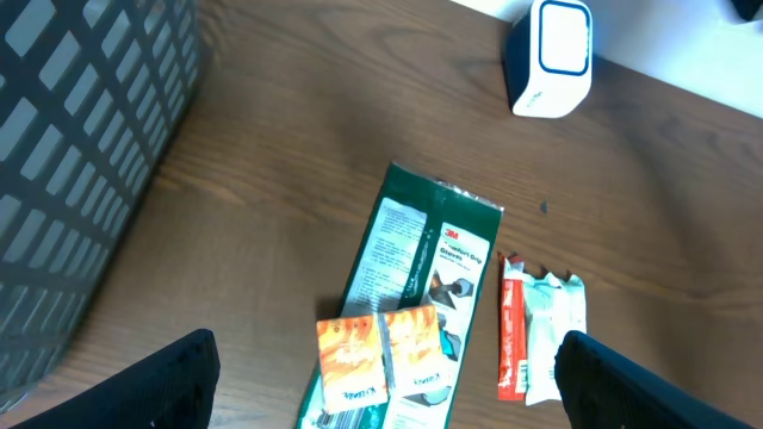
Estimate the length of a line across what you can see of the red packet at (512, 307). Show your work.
Physical span ≈ 14.8 cm
Edges: (512, 256), (512, 399)
Span in pixels = 399 − 256 = 143 px
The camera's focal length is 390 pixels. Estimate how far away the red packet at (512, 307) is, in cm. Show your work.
Depth = focal length × physical span / span in pixels = 390 × 14.8 / 143 = 40.4 cm
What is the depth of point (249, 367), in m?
0.344
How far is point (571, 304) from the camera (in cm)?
41.6
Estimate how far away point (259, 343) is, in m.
0.351
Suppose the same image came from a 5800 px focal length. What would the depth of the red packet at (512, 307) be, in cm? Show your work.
Depth = focal length × physical span / span in pixels = 5800 × 14.8 / 143 = 600.3 cm
